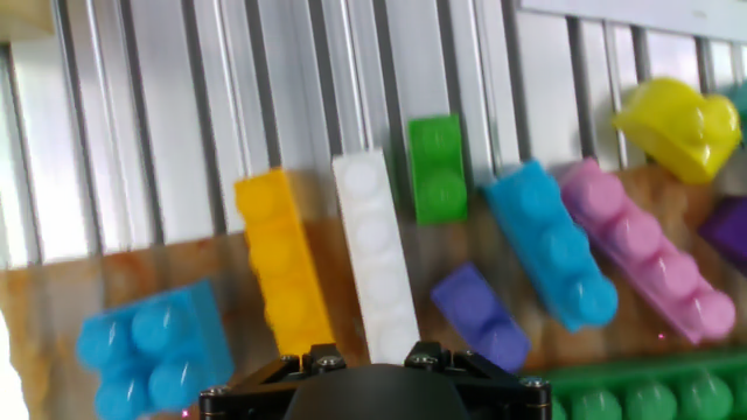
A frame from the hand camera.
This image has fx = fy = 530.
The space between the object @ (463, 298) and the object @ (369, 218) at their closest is 1.2 cm.
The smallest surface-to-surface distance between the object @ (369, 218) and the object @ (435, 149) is 1.2 cm.
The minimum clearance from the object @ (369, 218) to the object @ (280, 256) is 2.1 cm.
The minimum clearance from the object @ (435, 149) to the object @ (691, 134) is 9.8 cm.
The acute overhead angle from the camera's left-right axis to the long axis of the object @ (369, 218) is 79°.
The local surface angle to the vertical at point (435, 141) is 85°.
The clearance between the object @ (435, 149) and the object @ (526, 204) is 1.3 cm.
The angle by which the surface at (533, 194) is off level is 11°.
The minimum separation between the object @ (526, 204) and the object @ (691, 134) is 6.6 cm.
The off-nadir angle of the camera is 1°.
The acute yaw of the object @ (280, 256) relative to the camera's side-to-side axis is 74°.
